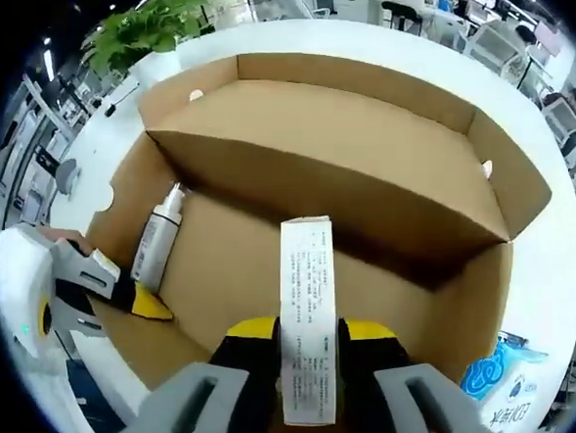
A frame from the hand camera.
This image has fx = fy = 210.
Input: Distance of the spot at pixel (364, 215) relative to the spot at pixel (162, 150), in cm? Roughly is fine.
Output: 20
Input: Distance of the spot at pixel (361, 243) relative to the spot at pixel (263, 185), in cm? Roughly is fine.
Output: 9
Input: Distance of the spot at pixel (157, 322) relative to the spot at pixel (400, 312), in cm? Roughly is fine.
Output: 21
